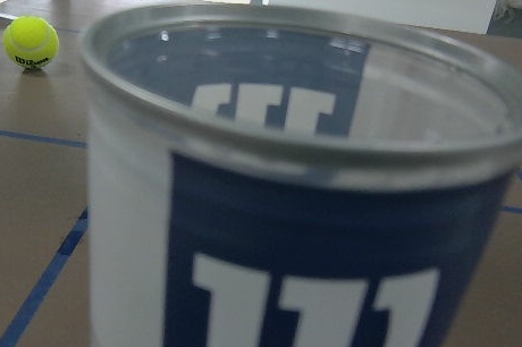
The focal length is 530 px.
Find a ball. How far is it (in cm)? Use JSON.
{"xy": [28, 36], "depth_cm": 66.4}
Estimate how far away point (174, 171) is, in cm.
9.9
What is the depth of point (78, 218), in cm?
41.1
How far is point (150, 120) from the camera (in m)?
0.10
